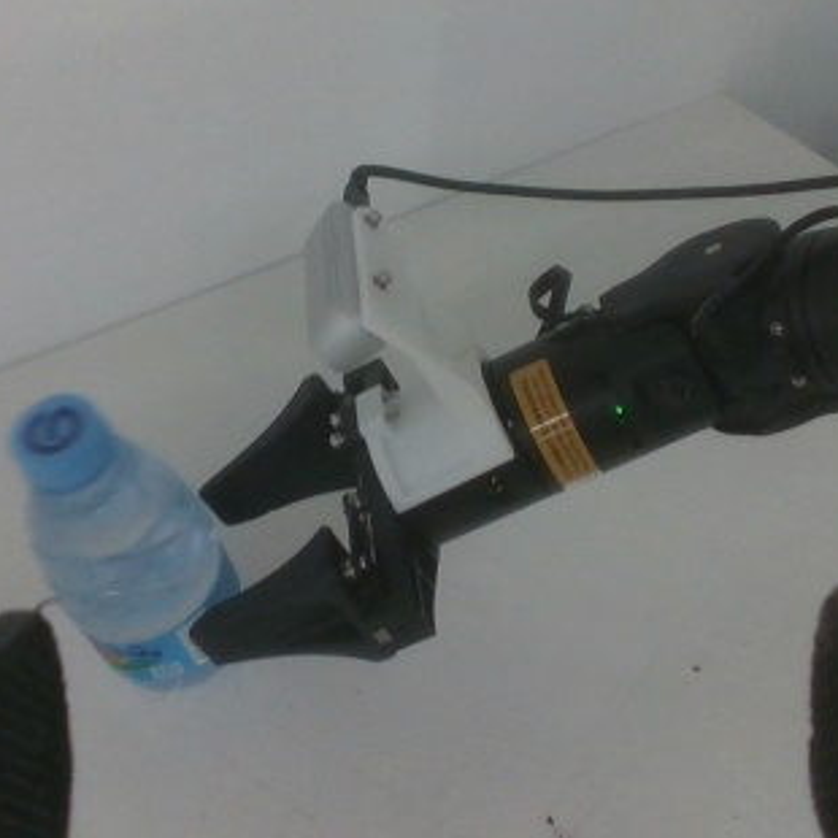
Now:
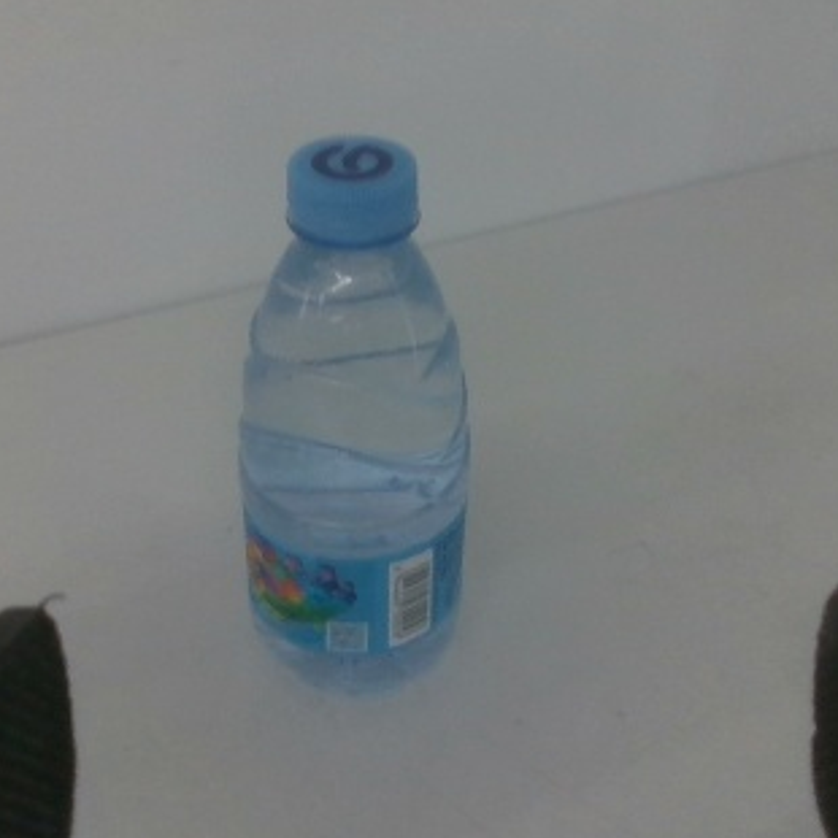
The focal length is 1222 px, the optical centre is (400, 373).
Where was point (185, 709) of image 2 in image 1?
hidden
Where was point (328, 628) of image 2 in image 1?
[152, 670]
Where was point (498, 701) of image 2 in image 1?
[280, 685]
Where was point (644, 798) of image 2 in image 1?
[380, 743]
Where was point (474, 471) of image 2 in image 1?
hidden
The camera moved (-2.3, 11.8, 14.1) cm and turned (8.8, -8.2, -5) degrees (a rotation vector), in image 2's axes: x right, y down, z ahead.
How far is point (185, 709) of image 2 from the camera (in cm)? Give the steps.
Same point in image 1: hidden, so can't triangulate
Estimated depth ≈ 37.8 cm
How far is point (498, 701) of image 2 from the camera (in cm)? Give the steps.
Same point in image 1: (280, 685)
Lens distortion: small
Without the rotation = (280, 685) rotated by (-8.8, 8.2, 5) degrees = (417, 888)
Parallax in y = 888 − 701 = 187 px
Pixels from centre = 888 − 373 = 515 px
Depth = (focal length × move down − pixels from centre × move ahead) / parallax = (1222 × 11.8 − 515 × 14.1) / 187 = (14419.6 − 7261.5) / 187 = 7158.1 / 187 = 38.3 cm
